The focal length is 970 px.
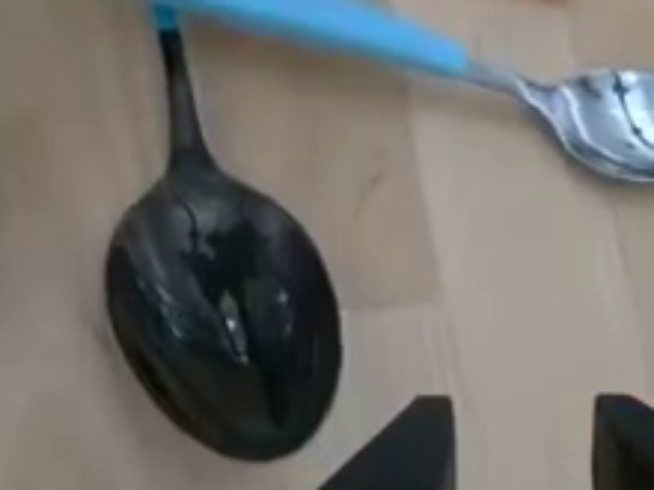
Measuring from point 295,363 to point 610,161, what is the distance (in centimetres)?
9.9

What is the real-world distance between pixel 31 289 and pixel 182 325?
3.8 centimetres

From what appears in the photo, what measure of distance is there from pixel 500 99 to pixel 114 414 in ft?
0.368

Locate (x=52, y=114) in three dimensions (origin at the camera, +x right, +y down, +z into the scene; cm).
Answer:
(-5.4, -2.6, 19.8)

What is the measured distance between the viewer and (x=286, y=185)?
205 mm

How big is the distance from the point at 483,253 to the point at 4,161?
10.0cm

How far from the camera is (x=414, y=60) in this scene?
20.9cm

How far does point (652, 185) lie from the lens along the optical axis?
0.228 metres

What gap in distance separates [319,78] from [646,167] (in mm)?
78

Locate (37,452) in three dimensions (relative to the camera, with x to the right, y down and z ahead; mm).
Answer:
(-51, 37, 178)

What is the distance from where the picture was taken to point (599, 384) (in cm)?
20.8

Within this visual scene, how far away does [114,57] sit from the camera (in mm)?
205

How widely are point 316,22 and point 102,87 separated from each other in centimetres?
4.6

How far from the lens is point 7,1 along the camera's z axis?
0.666 feet

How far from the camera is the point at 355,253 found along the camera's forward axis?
204mm

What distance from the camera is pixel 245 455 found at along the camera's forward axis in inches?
6.23

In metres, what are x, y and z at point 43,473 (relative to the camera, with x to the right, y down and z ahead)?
(-0.050, 0.041, 0.177)

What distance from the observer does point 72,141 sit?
0.197 m
